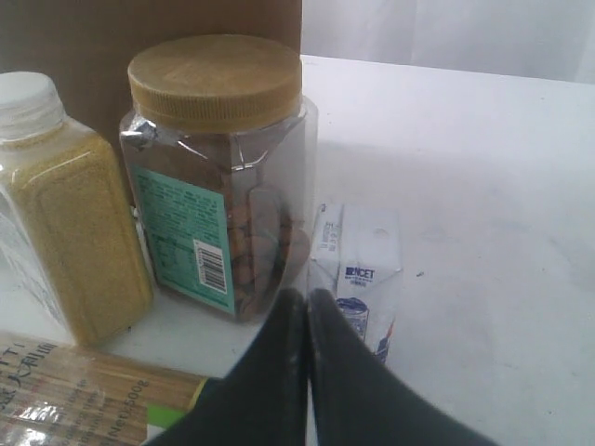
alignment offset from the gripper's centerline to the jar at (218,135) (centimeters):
left: 4.1; up: 2.3
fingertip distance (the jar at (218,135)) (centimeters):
14.4
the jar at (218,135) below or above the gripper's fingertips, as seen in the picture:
above
